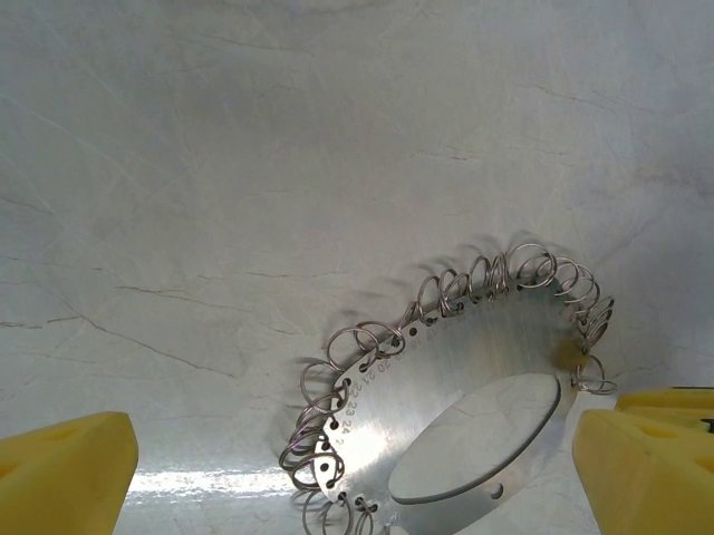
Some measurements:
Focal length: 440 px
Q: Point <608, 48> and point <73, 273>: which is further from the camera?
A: Point <608, 48> is farther.
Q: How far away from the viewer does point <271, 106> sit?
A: It's about 0.173 m away.
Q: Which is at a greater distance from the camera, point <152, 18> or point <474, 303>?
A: My answer is point <474, 303>.
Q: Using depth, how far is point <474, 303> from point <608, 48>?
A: They're about 0.171 m apart.
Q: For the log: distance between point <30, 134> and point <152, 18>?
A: That's roughly 0.058 m.
